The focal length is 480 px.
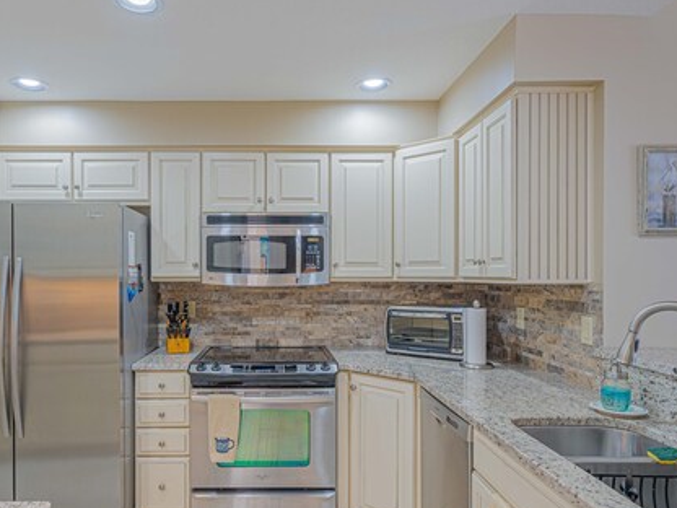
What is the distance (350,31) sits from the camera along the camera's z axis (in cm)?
224

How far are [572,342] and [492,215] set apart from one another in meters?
0.70

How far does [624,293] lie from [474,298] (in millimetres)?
1306

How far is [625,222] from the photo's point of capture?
7.15 ft

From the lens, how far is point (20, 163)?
2858mm

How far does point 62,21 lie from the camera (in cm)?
201

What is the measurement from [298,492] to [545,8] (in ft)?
8.45

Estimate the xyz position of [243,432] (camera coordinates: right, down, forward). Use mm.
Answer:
(-523, 969, 2493)

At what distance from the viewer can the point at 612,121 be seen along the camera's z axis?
2202 millimetres

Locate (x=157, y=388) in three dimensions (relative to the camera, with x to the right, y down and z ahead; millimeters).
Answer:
(-1012, 747, 2507)

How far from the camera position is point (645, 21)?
2.24 meters

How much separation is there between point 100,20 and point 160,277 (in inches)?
58.1

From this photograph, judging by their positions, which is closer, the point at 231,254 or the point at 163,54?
the point at 163,54

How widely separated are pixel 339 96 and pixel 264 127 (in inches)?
20.0

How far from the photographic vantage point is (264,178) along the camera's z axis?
10.0 ft

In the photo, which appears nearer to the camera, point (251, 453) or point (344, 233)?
point (251, 453)

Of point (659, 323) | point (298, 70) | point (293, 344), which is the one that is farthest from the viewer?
point (293, 344)

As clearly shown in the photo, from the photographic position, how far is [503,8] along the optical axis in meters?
2.13

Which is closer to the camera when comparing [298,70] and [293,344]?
[298,70]

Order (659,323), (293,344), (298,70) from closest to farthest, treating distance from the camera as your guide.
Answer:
(659,323)
(298,70)
(293,344)

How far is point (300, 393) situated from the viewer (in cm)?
255

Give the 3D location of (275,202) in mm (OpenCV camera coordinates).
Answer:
(-414, -325, 3042)

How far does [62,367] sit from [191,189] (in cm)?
131
